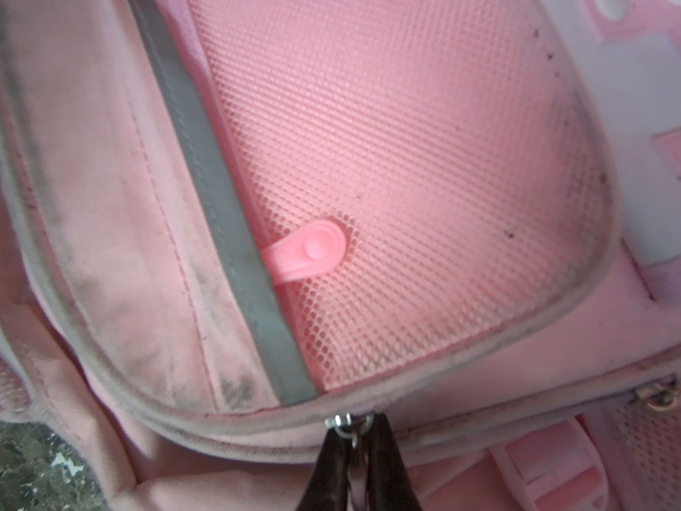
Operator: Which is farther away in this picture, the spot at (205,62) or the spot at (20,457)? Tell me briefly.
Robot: The spot at (20,457) is further.
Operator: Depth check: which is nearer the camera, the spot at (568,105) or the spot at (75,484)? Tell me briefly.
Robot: The spot at (568,105), by the look of it.
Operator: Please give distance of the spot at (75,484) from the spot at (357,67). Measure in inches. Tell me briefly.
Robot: Roughly 10.0 inches.
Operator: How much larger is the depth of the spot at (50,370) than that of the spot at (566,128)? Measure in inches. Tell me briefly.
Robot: It's 1.8 inches deeper.
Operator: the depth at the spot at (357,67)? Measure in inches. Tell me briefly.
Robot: About 3.3 inches from the camera.
